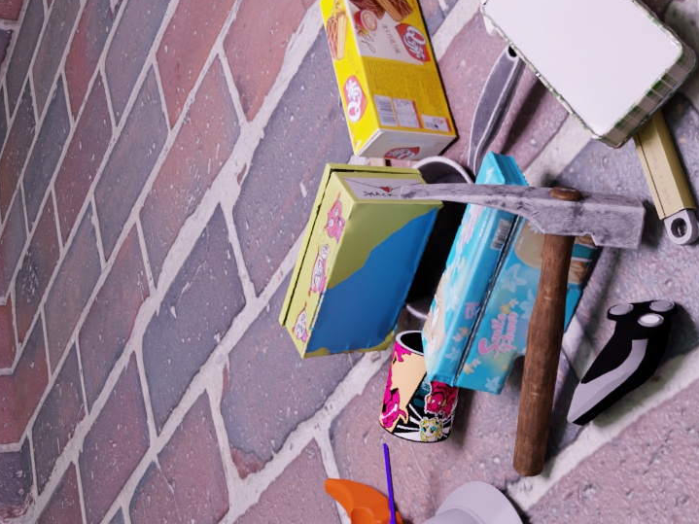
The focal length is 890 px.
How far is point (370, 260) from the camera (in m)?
0.976
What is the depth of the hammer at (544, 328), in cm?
84.5
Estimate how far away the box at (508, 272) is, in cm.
90.3
